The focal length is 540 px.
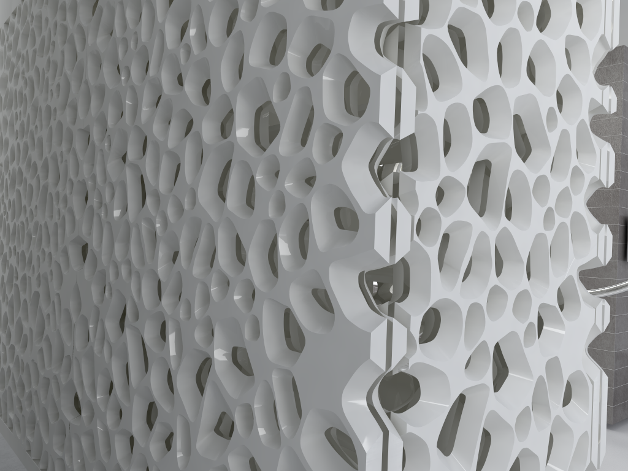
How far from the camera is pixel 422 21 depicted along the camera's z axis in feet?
4.74

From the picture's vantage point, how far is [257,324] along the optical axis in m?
1.56

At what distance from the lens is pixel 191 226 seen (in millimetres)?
1852

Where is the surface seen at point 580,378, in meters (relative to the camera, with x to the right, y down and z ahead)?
(0.92, 0.49, 1.87)

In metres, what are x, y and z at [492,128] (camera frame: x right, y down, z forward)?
(0.51, -0.30, 1.54)

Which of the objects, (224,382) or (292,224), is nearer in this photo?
(292,224)

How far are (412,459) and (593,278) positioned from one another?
3380mm

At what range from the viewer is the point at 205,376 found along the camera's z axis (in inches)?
74.9

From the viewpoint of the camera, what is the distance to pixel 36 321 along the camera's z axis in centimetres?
326

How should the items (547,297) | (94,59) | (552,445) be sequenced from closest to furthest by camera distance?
(547,297) < (552,445) < (94,59)

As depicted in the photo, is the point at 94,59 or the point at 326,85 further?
the point at 94,59

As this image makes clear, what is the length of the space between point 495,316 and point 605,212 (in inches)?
122

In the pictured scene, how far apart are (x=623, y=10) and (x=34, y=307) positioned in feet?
20.2

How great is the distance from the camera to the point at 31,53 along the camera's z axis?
3.62 metres

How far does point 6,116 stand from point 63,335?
227 centimetres

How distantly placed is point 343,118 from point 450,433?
3.03 ft

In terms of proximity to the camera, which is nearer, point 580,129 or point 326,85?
point 326,85

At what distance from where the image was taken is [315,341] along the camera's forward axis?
4.30 feet

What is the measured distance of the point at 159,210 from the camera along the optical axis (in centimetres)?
201

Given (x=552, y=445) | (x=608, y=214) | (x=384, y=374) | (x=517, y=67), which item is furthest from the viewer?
(x=608, y=214)

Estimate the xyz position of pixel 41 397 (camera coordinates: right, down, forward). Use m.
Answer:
(-1.56, 0.93, 3.12)

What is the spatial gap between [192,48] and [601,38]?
4.72 ft

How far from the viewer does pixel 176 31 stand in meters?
2.04
